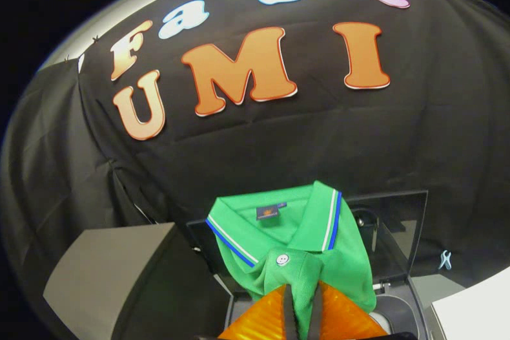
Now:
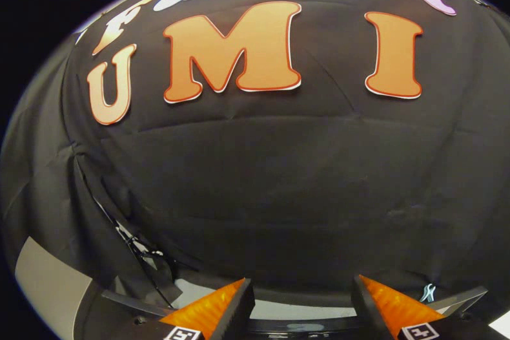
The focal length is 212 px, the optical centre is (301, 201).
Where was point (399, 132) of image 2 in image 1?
[379, 115]
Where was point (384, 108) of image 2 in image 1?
[363, 98]
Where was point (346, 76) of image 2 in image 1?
[329, 79]
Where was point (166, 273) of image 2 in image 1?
[206, 269]
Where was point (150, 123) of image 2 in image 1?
[184, 133]
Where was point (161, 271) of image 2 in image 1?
[201, 264]
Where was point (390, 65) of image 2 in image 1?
[360, 64]
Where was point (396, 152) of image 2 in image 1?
[381, 130]
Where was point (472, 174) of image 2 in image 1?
[453, 140]
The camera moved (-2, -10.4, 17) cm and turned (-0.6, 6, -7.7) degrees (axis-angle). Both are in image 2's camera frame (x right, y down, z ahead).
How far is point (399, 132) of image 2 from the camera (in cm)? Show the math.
Same point in image 1: (379, 115)
Lens distortion: too large to triangulate
Depth by eye: about 53.8 cm
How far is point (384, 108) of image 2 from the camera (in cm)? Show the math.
Same point in image 1: (363, 98)
Lens distortion: too large to triangulate
Depth by eye: about 50.3 cm
